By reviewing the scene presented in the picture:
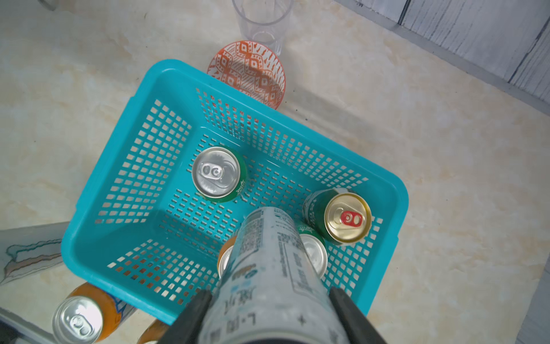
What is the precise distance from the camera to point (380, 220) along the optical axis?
9.87 inches

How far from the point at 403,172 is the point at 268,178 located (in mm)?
237

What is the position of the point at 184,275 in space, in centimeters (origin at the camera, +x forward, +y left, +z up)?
(27.1, 12.2, -12.3)

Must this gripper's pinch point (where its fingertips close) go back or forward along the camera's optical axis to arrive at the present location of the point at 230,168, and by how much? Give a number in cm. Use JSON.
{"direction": "forward", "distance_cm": 12.3}

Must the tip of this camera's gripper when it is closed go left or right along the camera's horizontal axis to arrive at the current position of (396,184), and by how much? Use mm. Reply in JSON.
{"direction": "right", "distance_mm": 151}

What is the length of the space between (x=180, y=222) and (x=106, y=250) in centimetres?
10.0

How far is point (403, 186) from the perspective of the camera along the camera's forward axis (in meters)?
0.23

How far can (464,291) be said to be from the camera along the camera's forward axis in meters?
0.33

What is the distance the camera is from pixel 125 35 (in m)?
0.34

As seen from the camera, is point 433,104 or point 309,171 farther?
point 433,104

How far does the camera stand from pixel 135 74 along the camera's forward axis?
33.8 cm

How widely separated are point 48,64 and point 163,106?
277 mm

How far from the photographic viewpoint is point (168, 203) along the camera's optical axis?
32.2cm

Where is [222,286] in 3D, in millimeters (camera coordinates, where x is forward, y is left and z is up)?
(77, 20, -39)

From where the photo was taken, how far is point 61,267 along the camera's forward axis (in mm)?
321

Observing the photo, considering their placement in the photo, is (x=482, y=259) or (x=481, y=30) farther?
(x=482, y=259)

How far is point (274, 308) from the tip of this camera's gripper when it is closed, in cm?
4.0

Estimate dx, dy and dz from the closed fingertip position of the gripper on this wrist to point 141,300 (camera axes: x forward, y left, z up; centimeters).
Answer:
(12.1, 14.6, -7.4)

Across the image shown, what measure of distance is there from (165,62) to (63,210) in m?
0.30

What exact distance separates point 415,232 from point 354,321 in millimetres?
350

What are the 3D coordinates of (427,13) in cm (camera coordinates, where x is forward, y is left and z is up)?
(32.3, -26.2, 26.2)

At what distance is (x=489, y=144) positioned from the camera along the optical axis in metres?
0.34

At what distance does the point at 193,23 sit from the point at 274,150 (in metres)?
0.27

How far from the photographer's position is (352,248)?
26.9cm

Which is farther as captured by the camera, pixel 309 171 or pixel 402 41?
pixel 402 41
